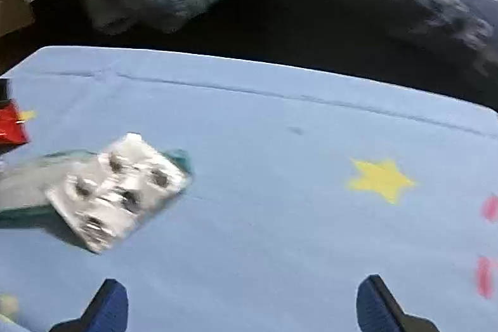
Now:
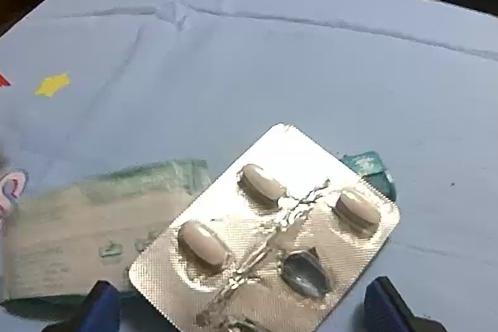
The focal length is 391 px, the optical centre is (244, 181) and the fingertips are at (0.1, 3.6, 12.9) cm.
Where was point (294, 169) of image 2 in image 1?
[134, 154]
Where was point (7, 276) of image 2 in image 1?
out of view
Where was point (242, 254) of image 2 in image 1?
[101, 188]
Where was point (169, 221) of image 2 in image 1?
[70, 173]
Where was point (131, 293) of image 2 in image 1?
[48, 204]
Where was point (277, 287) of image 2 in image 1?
[115, 204]
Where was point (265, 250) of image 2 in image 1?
[112, 188]
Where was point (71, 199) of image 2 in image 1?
[29, 166]
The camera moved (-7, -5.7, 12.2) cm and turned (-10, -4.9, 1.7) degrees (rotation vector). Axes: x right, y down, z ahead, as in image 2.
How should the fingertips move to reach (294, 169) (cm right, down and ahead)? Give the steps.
In image 1: (134, 154)
Lens distortion: small
With the camera's turn undone = (134, 154) rotated by (10, 4.9, -1.7) degrees = (165, 88)
Disparity in x = 165 - 294 = -129 px
Pixels from centre = 165 - 244 = -79 px
Depth = (focal length × move right - pixels from centre × move ahead) / disparity = (391 × (-7) - (-79) × 12.2) / (-129) = (-2737 - (-963.8)) / (-129) = -1773.2 / (-129) = 13.7 cm
Right of the camera = (x - centre x) × depth / focal length = (294 - 244) × 13.7 / 391 = 1.8 cm
Down from the camera = (y - centre y) × depth / focal length = (169 - 181) × 13.7 / 391 = -0.4 cm
Offset = (right, down, depth) - fingertips = (1.8, -0.4, 13.7) - (0.1, 3.6, 12.9) = (1.7, -4.0, 0.8) cm
Between the fingers? no
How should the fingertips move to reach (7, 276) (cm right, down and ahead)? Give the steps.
In image 1: out of view, so can't triangulate
Depth by eye ≈ 13.0 cm
Right of the camera ≈ -9.3 cm
Down from the camera ≈ 3.7 cm
Offset = (right, down, depth) - fingertips = (-9.3, 3.7, 13.0) - (0.1, 3.6, 12.9) = (-9.4, 0.1, 0.1) cm
Between the fingers? no
